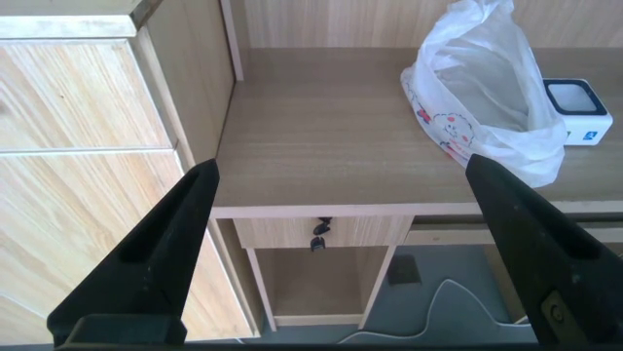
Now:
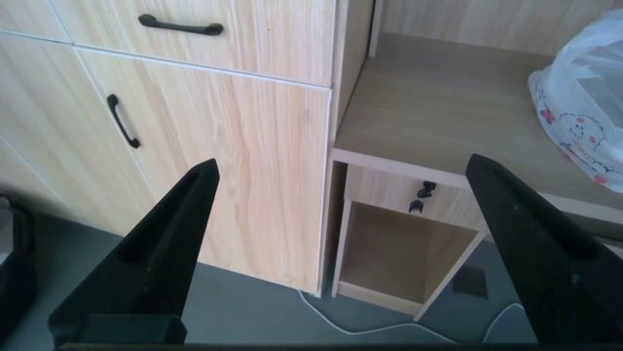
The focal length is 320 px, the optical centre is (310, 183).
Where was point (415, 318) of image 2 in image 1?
[359, 326]
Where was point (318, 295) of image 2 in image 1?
[257, 336]
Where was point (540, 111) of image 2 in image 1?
[417, 112]
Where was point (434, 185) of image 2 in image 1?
[329, 219]
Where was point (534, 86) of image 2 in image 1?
[407, 85]
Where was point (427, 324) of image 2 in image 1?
[372, 327]
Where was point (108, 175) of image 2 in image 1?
out of view
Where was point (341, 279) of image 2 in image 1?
[275, 314]
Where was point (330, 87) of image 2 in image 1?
[173, 147]
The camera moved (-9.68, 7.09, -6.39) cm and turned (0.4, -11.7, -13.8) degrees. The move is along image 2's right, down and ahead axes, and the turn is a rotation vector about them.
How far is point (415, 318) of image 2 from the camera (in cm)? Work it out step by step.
In image 1: (359, 326)
Lens distortion: small
With the camera's turn undone = (359, 326) rotated by (-0.4, 11.7, 13.8) degrees = (390, 351)
Parallax in y = 351 − 318 = 33 px
Pixels from centre = 351 − 183 = 168 px
Depth = (focal length × move down − pixels from centre × move ahead) / parallax = (320 × 7.09 − 168 × (-6.39)) / 33 = (2268.8 − (-1073.52)) / 33 = 3342.32 / 33 = 101.3 cm
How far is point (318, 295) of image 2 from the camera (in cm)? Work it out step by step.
In image 1: (257, 336)
Lens distortion: small
With the camera's turn undone = (257, 336) rotated by (-0.4, 11.7, 13.8) degrees = (288, 326)
Parallax in y = 326 − 295 = 31 px
Pixels from centre = 326 − 183 = 143 px
Depth = (focal length × move down − pixels from centre × move ahead) / parallax = (320 × 7.09 − 143 × (-6.39)) / 31 = (2268.8 − (-913.77)) / 31 = 3182.57 / 31 = 102.7 cm
